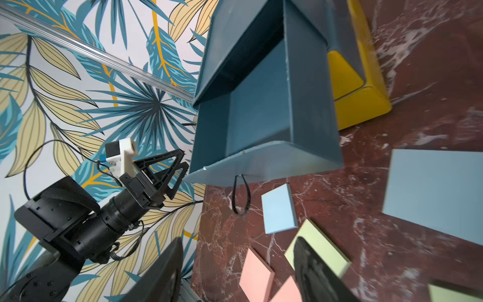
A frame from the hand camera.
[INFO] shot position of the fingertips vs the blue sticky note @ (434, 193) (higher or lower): lower
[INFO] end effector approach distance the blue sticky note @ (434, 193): 8.1 centimetres
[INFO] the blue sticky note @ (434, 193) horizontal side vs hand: right
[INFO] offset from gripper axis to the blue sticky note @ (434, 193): right 20.8 centimetres and down 3.2 centimetres
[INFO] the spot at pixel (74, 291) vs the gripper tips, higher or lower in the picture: lower
